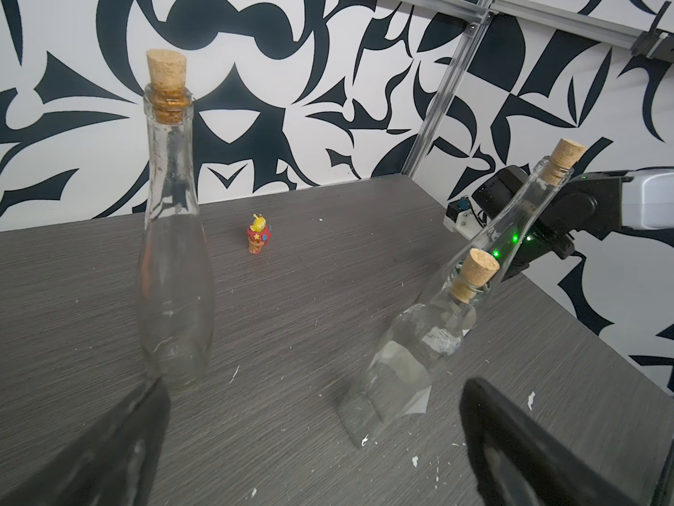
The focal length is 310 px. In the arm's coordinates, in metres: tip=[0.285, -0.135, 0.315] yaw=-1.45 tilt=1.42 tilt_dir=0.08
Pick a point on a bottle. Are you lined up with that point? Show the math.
Bottle: pixel (176, 279)
Spot straight below the gripper: below the image
Error right in the image ≈ -0.090 m
Error up in the image ≈ 0.140 m
Image right, in the arm's axes = (cos(yaw), sin(yaw)) = (cos(-1.45), sin(-1.45)) = (0.121, -0.993)
Image up, in the arm's axes = (-sin(yaw), cos(yaw)) = (0.993, 0.121)
Move = error right * image right + error up * image up = -0.090 * (0.121, -0.993) + 0.140 * (0.993, 0.121) = (0.128, 0.106) m
New position = tip + move = (0.285, -0.135) + (0.128, 0.106) = (0.413, -0.029) m
Length of the move = sqrt(0.128^2 + 0.106^2) = 0.166 m
Lined up (within 0.02 m)? 0.166 >= 0.02, so no
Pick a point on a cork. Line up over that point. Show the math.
Cork: pixel (479, 268)
Spot straight below the gripper: below the image
Error right in the image ≈ 0.135 m
Error up in the image ≈ 0.116 m
Image right, in the arm's axes = (cos(yaw), sin(yaw)) = (cos(-1.45), sin(-1.45)) = (0.121, -0.993)
Image up, in the arm's axes = (-sin(yaw), cos(yaw)) = (0.993, 0.121)
Move = error right * image right + error up * image up = 0.135 * (0.121, -0.993) + 0.116 * (0.993, 0.121) = (0.132, -0.120) m
New position = tip + move = (0.285, -0.135) + (0.132, -0.120) = (0.417, -0.255) m
Length of the move = sqrt(0.132^2 + (-0.120)^2) = 0.178 m
Lined up before moving (within 0.02 m)? 0.178 >= 0.02, so no
